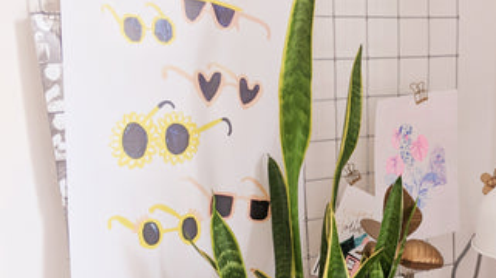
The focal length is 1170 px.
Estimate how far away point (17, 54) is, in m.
1.145
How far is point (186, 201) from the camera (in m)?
1.243
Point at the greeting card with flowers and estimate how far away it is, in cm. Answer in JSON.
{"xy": [421, 156], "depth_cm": 142.7}
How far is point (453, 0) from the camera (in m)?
1.467
